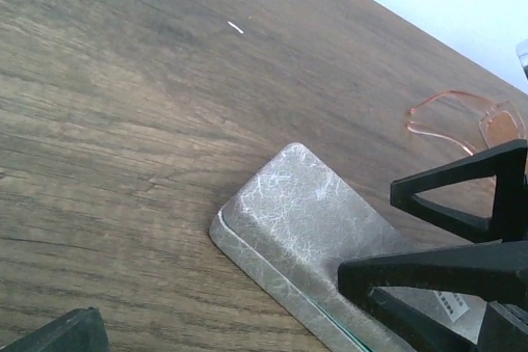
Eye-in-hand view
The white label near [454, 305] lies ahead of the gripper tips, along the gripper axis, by 96 millimeters.
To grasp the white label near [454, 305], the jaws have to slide right.
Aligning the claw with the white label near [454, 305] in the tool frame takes 86 millimeters right and 79 millimeters down.
